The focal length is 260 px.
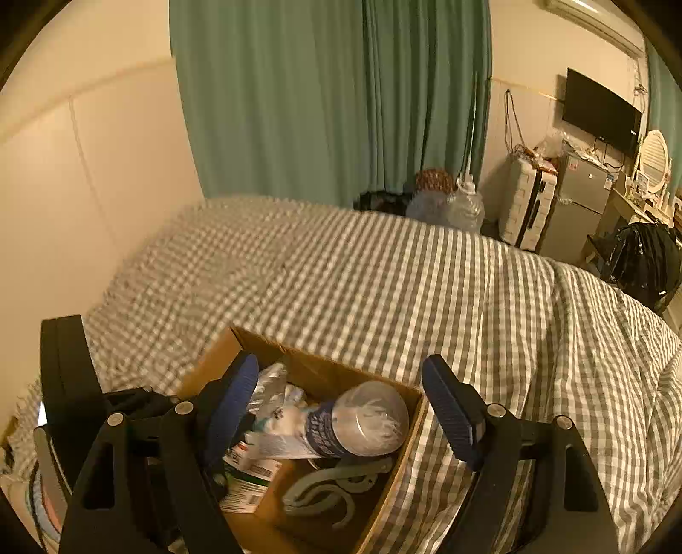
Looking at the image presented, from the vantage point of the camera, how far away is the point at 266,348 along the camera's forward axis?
0.27 metres

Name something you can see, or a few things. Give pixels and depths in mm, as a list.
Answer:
- blue label (324, 430): 198 mm
- grey checked cover (384, 281): 421 mm
- brown cardboard box (409, 430): 189 mm

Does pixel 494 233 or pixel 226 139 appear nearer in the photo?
pixel 226 139

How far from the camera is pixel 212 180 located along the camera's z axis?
2.661ft

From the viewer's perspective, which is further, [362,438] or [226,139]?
[226,139]

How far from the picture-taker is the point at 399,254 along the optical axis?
1.509 feet

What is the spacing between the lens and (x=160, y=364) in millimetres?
325

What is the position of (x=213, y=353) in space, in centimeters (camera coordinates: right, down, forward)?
(-13.4, 7.3, 25.4)

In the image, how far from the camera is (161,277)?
449 mm

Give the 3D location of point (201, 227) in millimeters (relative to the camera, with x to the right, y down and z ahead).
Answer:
(-322, -134, 551)

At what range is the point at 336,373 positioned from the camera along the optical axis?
0.777 feet

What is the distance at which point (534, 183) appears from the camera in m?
1.15

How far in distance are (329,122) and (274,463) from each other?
164.4 cm

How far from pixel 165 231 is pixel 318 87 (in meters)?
1.19

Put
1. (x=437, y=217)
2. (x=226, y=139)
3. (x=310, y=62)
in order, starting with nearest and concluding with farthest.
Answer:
(x=226, y=139) → (x=310, y=62) → (x=437, y=217)

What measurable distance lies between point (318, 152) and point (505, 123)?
1.33 m

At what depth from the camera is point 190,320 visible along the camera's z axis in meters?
0.39

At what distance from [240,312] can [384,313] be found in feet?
0.72
